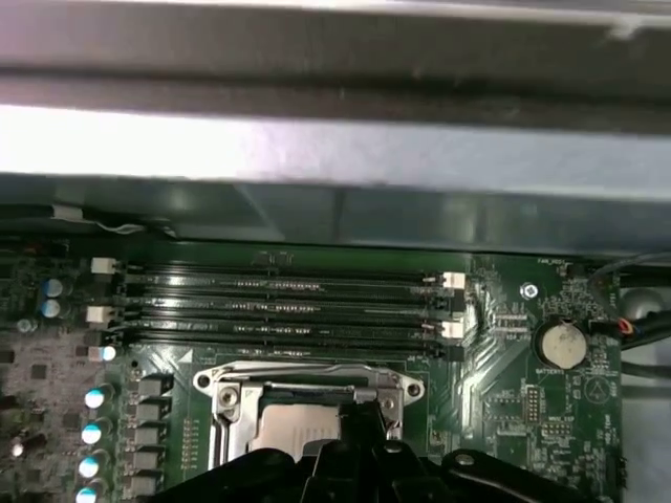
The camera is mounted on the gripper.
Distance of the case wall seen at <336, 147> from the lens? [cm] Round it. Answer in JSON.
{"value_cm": 4}
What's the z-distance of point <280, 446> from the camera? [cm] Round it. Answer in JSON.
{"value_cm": 18}
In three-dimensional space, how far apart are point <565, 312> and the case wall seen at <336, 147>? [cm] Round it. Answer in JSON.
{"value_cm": 19}
